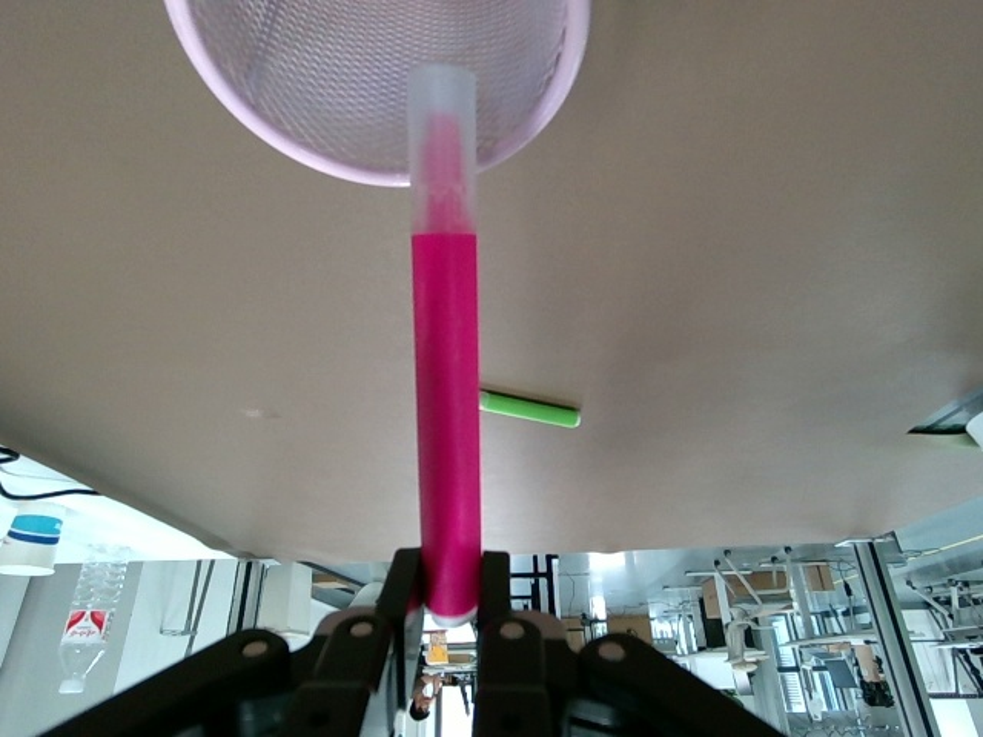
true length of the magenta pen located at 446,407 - 0.13 metres.
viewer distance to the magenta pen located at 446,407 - 0.14 metres.
